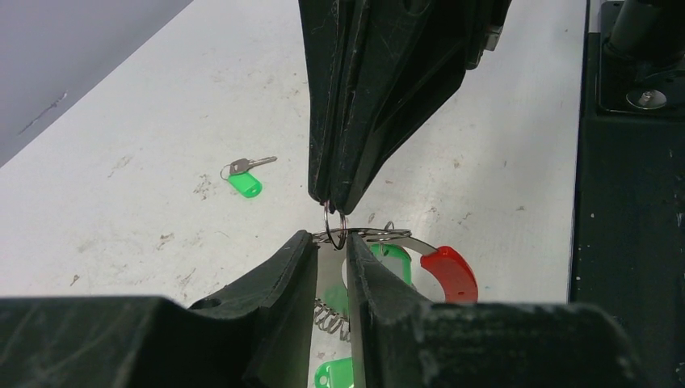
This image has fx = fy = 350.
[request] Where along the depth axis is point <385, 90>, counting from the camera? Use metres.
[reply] 0.109 meters.
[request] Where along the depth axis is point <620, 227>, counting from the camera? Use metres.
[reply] 0.264 meters.
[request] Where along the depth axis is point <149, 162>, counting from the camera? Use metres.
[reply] 0.429 meters.
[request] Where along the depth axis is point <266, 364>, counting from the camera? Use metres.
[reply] 0.061 meters.
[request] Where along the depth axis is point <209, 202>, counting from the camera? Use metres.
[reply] 0.368 meters.
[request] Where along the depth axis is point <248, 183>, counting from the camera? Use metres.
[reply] 0.369 meters.
